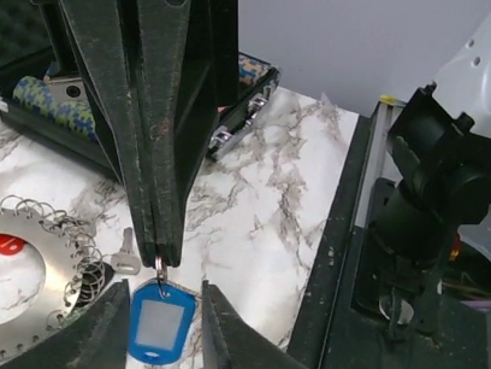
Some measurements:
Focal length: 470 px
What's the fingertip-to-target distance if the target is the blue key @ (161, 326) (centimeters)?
1.1

